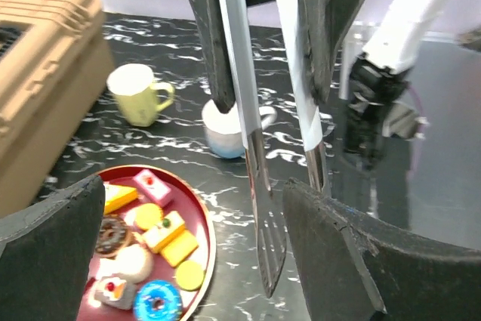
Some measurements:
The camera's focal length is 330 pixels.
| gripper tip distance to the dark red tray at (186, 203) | 17.0 in. |
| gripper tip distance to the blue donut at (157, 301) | 15.3 in. |
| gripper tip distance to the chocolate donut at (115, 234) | 16.5 in. |
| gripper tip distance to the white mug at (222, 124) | 16.3 in. |
